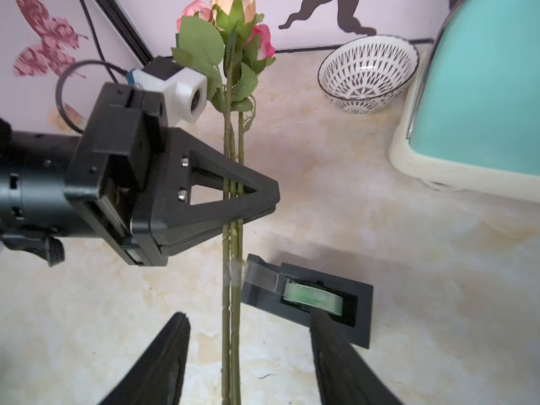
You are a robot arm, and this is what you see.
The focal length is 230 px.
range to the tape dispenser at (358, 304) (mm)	188
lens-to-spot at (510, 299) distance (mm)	216
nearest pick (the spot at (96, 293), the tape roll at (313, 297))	tape roll at (313, 297)
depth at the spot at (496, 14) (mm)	146
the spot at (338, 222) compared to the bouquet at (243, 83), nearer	bouquet at (243, 83)
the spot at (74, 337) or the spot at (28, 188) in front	spot at (28, 188)
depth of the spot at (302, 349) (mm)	234
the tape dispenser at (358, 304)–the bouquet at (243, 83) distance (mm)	200
